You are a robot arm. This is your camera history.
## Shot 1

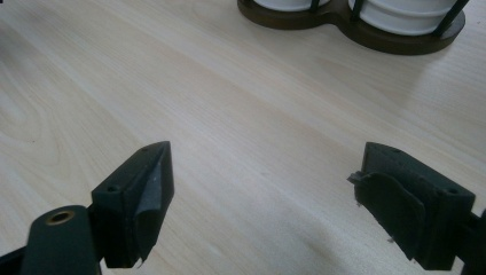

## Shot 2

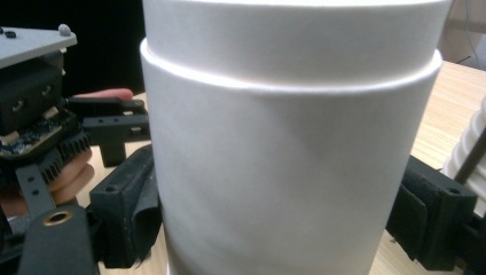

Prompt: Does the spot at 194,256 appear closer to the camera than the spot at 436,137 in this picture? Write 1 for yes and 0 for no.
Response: 1

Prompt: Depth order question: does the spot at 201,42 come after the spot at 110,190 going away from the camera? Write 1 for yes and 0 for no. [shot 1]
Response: 1

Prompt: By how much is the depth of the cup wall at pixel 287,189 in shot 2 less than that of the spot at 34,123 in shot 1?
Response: 13.7 cm

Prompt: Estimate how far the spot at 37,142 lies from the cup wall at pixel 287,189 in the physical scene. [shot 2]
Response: Approx. 15.9 cm

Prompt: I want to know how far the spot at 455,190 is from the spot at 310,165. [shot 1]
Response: Approx. 9.0 cm

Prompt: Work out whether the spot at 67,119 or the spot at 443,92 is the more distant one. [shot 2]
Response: The spot at 443,92

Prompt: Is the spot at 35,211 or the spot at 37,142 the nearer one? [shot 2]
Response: The spot at 35,211

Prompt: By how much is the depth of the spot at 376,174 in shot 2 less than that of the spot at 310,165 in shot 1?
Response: 10.2 cm

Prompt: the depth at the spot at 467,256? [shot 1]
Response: Approx. 6.1 cm

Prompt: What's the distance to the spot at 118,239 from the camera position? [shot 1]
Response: Approx. 6.4 cm

